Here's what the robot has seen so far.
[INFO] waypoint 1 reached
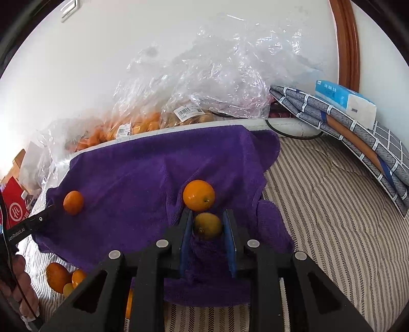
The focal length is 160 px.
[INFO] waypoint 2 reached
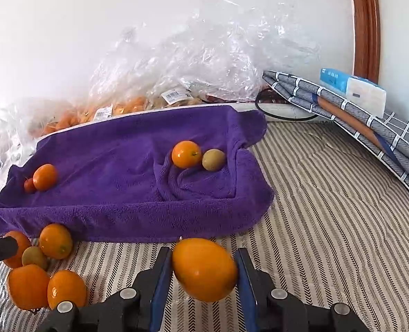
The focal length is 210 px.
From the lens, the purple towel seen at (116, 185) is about 22.4 centimetres away.
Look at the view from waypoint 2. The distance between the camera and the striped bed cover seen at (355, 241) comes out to 13.9 centimetres.
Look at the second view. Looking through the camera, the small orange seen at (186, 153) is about 22.1 centimetres away.
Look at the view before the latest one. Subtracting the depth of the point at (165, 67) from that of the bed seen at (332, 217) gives -16.9 centimetres.
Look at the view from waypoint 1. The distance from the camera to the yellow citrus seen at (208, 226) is 10.5 centimetres.
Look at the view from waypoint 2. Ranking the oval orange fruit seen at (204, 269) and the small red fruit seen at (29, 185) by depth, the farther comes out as the small red fruit.
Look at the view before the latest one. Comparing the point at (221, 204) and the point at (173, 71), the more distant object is the point at (173, 71).
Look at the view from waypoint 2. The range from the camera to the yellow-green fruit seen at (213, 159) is 21.8 centimetres.
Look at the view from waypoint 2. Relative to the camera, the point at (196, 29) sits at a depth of 34.9 centimetres.
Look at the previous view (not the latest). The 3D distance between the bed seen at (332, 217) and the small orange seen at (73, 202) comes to 33.9 centimetres.
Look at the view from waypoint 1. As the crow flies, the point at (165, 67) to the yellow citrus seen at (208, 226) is 35.3 centimetres.
